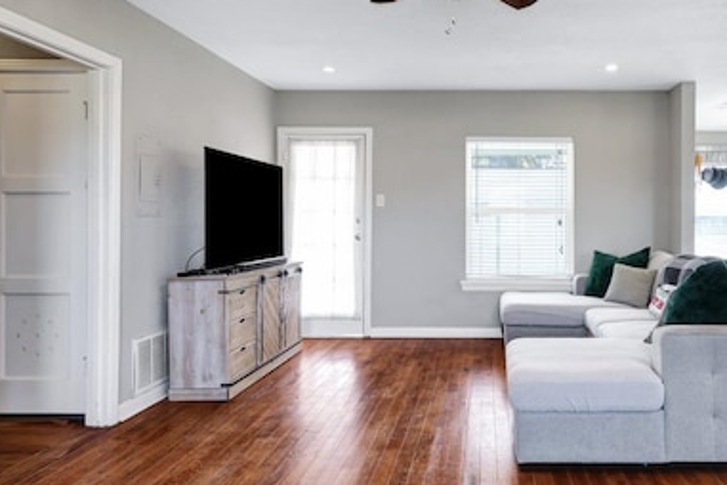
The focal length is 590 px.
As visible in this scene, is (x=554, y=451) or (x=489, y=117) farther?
(x=489, y=117)

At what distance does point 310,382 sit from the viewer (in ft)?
14.6

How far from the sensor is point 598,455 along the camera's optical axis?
2.64m

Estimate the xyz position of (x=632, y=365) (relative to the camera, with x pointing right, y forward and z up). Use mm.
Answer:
(1294, 2707, -595)

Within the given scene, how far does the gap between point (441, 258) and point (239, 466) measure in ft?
10.8

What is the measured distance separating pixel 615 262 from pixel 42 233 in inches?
169

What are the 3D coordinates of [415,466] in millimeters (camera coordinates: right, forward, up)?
(255, 2836, -1059)

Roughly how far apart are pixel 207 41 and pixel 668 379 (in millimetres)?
3817

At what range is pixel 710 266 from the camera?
276 centimetres

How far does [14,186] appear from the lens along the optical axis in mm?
3755

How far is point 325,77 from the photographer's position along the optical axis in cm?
549

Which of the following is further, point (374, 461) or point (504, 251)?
point (504, 251)

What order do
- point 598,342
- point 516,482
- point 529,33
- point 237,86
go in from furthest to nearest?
point 237,86, point 529,33, point 598,342, point 516,482

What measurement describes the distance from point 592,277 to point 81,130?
404cm

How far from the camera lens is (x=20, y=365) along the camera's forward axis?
3841mm

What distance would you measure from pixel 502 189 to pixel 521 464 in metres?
3.52

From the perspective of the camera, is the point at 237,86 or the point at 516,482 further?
the point at 237,86

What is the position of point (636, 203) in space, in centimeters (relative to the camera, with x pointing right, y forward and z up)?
(269, 551, 39)

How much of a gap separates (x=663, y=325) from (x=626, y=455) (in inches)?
26.9

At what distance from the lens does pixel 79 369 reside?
3.76 metres

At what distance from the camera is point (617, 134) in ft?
18.1

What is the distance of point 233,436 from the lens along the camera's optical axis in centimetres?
342

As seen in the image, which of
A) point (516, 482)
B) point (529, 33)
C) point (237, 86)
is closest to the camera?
point (516, 482)
